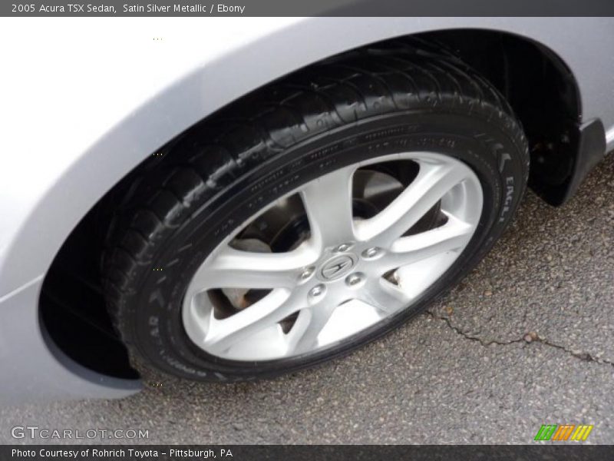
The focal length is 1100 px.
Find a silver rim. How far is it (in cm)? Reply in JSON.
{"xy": [334, 258], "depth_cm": 160.9}
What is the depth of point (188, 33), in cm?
127.5
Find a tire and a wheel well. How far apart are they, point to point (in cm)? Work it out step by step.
Tire: pixel (290, 162), depth ≈ 140.5 cm
Wheel well: pixel (477, 48), depth ≈ 161.3 cm
Gap across the image ≈ 32.5 cm
Depth gap = 161.3 - 140.5 = 20.8 cm
Straight-line distance = √(gap across the image² + depth gap²) = √(32.5² + 20.8²) = 38.6 cm
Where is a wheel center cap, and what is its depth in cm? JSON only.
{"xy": [337, 266], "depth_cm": 163.4}
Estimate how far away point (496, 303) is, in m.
1.84
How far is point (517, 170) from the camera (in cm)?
160.1
